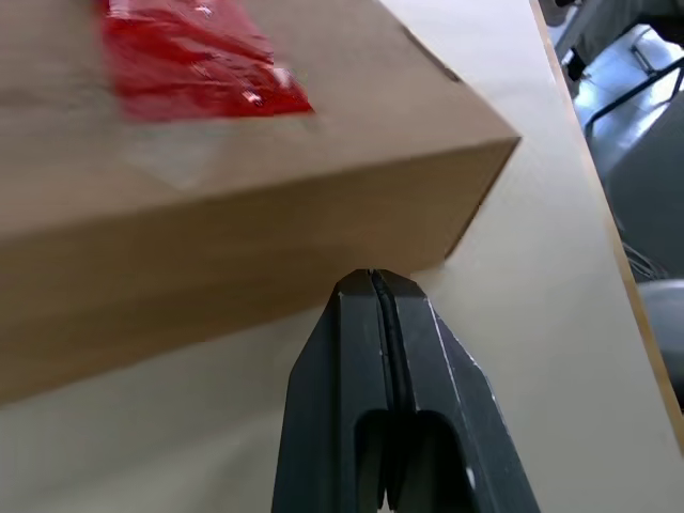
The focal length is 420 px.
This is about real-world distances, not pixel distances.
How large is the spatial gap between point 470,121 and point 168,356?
0.333ft

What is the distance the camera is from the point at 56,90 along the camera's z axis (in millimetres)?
94

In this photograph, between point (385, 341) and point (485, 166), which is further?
point (485, 166)

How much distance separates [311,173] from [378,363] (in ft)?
0.144

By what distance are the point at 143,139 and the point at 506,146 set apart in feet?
0.295

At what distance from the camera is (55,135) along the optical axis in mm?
86

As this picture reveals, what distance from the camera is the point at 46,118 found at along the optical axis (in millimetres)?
89

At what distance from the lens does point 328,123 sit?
0.326ft

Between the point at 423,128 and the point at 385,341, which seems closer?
the point at 385,341

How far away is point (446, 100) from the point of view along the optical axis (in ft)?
0.388

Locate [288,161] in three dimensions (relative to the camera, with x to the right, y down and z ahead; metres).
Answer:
(-0.011, -0.020, 0.089)

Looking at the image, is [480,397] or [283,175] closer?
[480,397]

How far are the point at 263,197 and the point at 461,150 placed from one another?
2.00 inches

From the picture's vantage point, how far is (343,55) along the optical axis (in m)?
0.125

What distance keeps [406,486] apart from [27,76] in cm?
11.7

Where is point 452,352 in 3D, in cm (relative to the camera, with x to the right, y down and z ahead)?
(1.7, 1.5, 6.6)

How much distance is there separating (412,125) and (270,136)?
0.036m

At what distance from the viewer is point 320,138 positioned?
9.5 cm

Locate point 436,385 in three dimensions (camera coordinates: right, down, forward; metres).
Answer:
(0.013, 0.018, 0.059)

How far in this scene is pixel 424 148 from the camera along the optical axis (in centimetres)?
9.9

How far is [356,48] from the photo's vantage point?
12.9 cm
